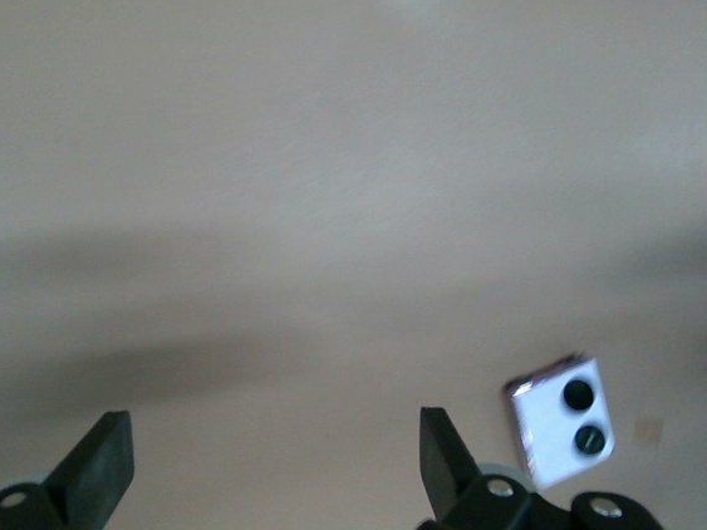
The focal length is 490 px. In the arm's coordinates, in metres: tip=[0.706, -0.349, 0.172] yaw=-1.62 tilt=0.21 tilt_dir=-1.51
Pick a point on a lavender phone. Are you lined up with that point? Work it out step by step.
Lavender phone: pixel (563, 421)
Spot straight below the gripper: (240, 307)
Error right in the picture ≈ 0.256 m
Error up in the picture ≈ -0.109 m
Picture right, in the arm's axes = (cos(yaw), sin(yaw)) = (cos(-1.62), sin(-1.62)) = (-0.049, -0.999)
Picture up, in the arm's axes = (-sin(yaw), cos(yaw)) = (0.999, -0.049)
Move = error right · picture right + error up · picture up = 0.256 · (-0.049, -0.999) + (-0.109) · (0.999, -0.049) = (-0.121, -0.250) m
Target = tip + move = (0.706, -0.349) + (-0.121, -0.250) = (0.585, -0.599) m
Length of the move = √((-0.121)² + (-0.250)²) = 0.278 m
Lined up (within 0.02 m)? 0.278 ≥ 0.02, so no
